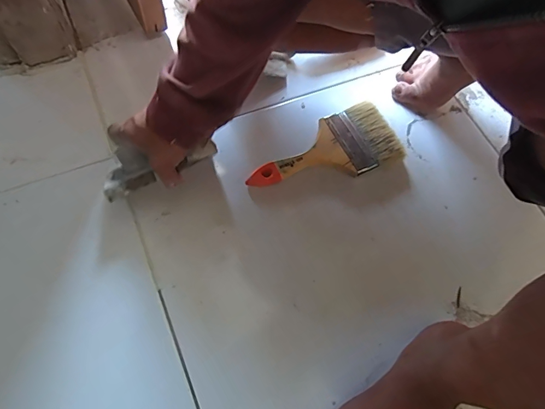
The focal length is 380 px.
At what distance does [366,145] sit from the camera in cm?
52.5

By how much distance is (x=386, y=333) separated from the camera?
440 millimetres

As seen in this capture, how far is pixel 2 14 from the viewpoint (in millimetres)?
473

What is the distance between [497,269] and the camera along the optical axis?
1.579ft

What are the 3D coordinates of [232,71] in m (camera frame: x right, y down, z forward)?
(-0.035, -0.116, 0.336)

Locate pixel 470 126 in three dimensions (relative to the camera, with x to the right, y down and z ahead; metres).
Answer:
(0.295, -0.116, 0.574)

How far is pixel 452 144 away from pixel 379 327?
0.957 feet

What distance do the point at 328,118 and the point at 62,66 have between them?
39.4cm

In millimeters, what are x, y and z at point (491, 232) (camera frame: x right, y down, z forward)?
(290, 37, 509)

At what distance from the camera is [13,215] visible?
468 millimetres

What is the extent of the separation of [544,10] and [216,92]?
263 mm

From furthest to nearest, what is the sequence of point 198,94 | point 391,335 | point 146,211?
point 146,211
point 391,335
point 198,94

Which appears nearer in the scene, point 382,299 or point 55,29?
point 382,299

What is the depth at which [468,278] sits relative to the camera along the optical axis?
47.5cm

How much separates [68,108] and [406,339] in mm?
532

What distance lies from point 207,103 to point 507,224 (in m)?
0.422

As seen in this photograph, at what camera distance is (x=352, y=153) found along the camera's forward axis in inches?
20.48

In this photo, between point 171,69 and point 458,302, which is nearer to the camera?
point 171,69

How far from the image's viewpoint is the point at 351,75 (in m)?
0.600

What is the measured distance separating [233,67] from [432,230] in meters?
0.334

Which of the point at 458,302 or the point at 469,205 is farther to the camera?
the point at 469,205

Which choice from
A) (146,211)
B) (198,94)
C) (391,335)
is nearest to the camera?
(198,94)

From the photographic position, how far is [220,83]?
34.9 cm
